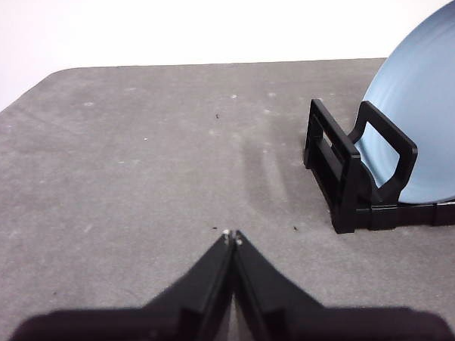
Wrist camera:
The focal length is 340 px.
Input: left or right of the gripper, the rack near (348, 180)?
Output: right
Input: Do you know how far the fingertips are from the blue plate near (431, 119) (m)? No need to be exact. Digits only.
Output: 0.29
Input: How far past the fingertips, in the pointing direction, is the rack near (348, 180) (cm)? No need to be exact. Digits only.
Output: 14
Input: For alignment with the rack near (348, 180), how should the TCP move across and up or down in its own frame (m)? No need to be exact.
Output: right by 0.09, down by 0.03
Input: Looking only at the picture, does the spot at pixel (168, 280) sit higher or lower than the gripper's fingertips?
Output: lower
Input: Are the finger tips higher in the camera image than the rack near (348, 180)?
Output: no
